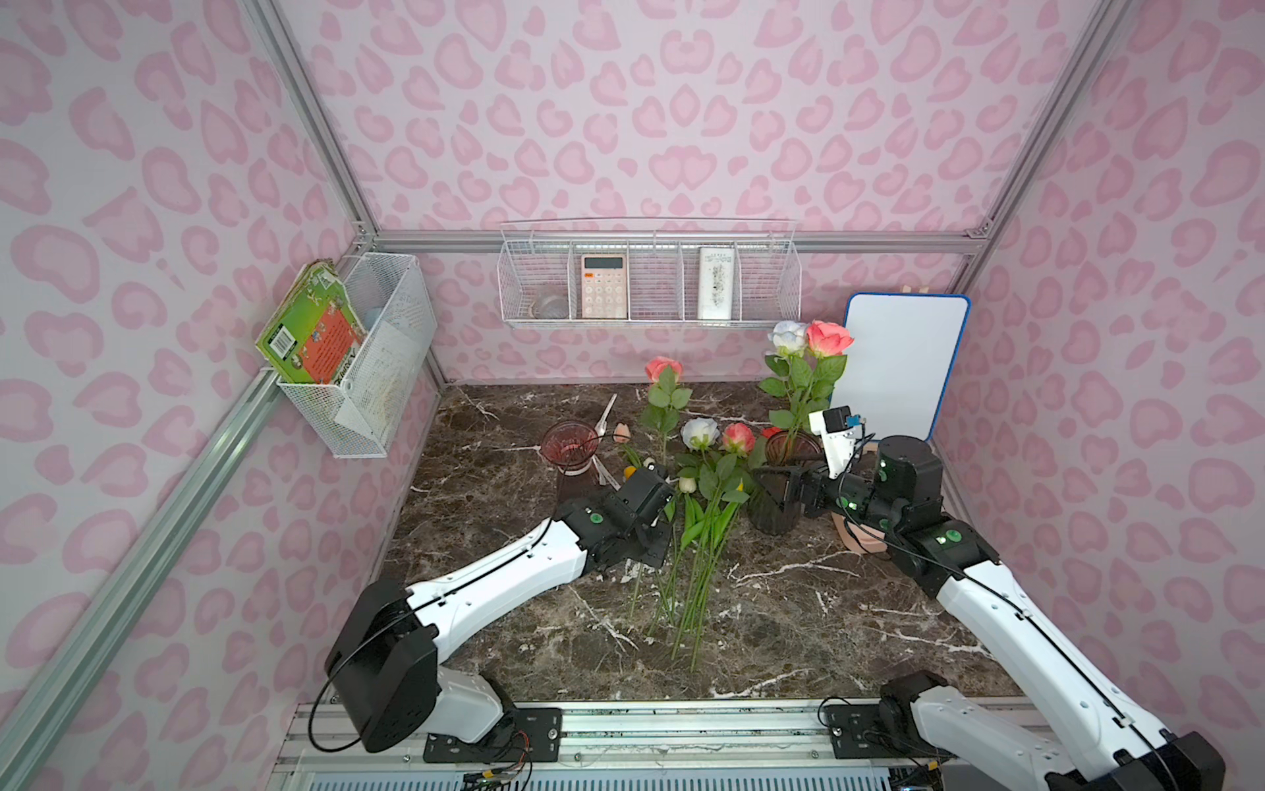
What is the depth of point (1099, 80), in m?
0.747
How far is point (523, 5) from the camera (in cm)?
72.5
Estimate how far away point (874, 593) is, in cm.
89.1
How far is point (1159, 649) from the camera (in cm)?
67.6
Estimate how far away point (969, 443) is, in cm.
106.8
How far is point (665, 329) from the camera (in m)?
1.157
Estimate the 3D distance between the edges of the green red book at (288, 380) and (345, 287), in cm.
17.7
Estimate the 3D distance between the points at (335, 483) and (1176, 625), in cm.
130.7
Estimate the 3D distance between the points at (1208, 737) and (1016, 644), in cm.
42.6
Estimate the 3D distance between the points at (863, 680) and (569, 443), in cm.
63.0
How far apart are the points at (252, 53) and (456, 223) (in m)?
0.349
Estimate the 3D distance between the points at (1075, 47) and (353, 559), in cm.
147.9
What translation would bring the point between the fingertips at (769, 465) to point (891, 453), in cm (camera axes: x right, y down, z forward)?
10.0, -3.0, -16.8
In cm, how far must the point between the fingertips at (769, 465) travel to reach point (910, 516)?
21.4
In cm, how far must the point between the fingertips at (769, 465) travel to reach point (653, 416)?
26.4
